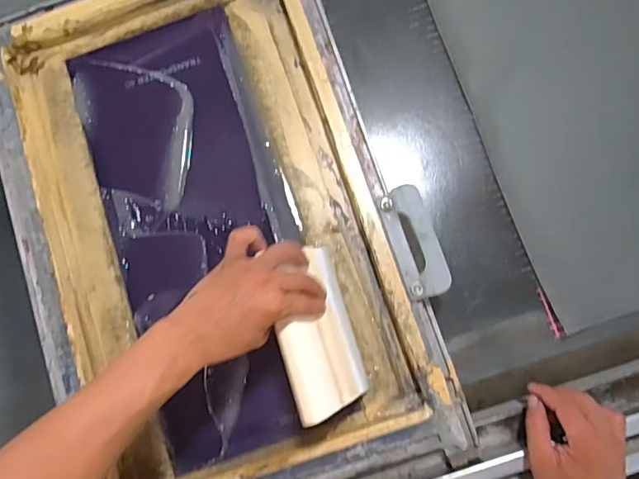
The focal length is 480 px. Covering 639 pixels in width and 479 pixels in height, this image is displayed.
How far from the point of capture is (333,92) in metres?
0.552

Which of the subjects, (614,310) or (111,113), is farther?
(111,113)

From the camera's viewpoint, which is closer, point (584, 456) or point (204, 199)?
point (584, 456)

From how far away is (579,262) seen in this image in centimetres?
53.5

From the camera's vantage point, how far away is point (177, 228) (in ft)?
1.879

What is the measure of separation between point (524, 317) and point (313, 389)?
10.21 inches

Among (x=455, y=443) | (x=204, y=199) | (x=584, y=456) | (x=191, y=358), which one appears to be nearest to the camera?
(x=191, y=358)

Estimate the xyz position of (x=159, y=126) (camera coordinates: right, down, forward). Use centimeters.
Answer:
(-19.6, -13.9, 58.6)

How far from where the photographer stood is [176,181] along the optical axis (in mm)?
580

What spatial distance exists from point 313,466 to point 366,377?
0.109 meters

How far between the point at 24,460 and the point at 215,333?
152 mm

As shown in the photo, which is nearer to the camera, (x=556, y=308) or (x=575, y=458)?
(x=575, y=458)

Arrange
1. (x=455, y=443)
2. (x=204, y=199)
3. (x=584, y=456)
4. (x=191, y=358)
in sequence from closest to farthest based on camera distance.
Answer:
1. (x=191, y=358)
2. (x=584, y=456)
3. (x=455, y=443)
4. (x=204, y=199)

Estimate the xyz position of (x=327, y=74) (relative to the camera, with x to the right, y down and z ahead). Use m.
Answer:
(0.009, -0.192, 0.555)

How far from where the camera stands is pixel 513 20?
56.6 cm

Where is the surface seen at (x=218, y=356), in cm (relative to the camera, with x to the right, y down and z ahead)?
(-8.6, 9.9, 40.4)

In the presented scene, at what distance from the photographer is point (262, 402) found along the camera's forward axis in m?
0.544

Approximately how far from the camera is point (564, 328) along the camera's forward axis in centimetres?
51.1

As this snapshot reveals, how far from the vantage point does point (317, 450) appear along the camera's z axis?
51.0 centimetres

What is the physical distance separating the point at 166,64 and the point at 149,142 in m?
0.102

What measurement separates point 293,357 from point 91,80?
1.432 feet

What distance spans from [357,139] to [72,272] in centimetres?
37.5

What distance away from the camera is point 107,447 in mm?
334
